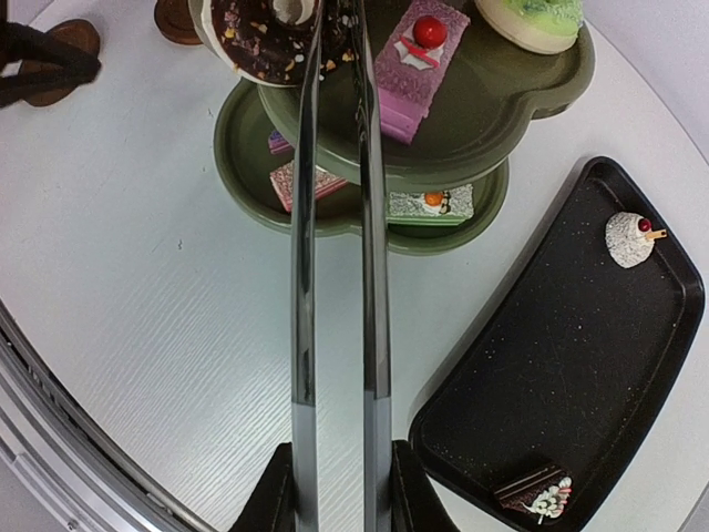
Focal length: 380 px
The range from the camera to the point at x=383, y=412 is 7.7 cm.
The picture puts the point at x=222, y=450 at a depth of 27.6 cm.
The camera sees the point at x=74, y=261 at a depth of 27.8 cm.
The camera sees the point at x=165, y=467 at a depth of 27.0 cm.
